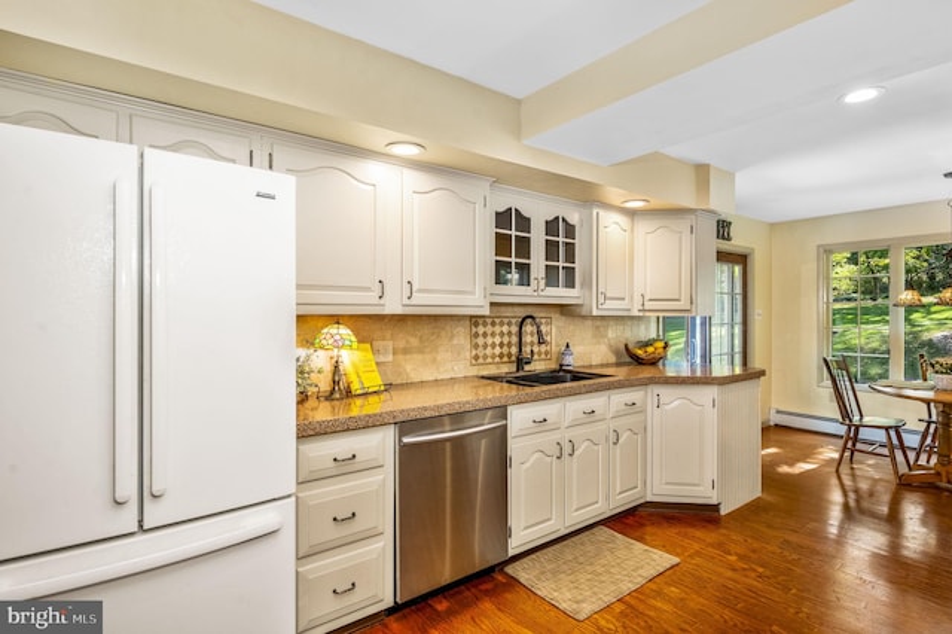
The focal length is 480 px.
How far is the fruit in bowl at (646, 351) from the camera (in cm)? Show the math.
Endpoints: (626, 353), (669, 345)
Real size: about 35.8 cm
Size in the image = sqrt((669 - 626)^2 + (353 - 345)^2) = 44 px
Distance = focal length * real size / size in the image = 480 * 35.8 / 44 = 390.5 cm
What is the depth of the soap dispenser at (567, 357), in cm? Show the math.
Endpoints: (567, 341), (567, 369)
Real size: about 20.5 cm
Size in the image = 369 - 341 = 28 px
Distance = focal length * real size / size in the image = 480 * 20.5 / 28 = 351.4 cm
